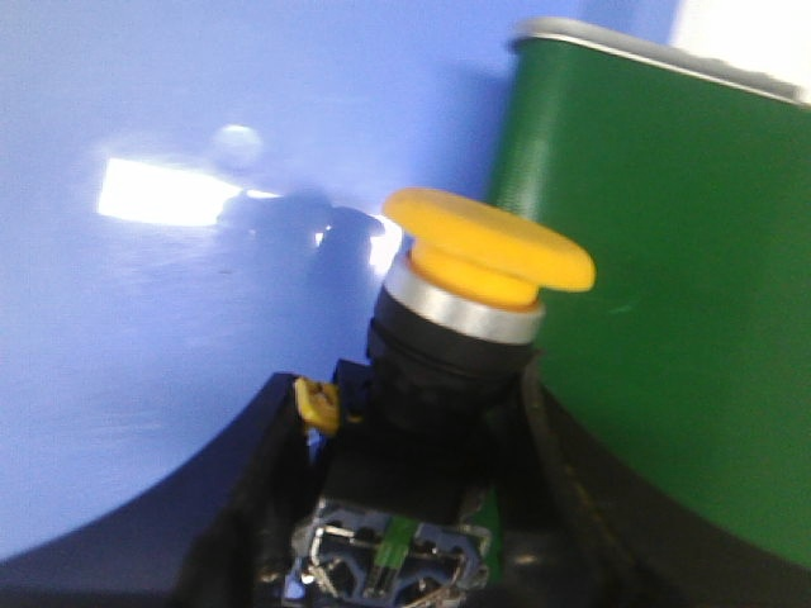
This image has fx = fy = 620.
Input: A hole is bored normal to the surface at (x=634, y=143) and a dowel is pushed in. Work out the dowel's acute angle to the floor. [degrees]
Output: 86
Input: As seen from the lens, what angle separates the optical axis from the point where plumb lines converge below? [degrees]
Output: 12
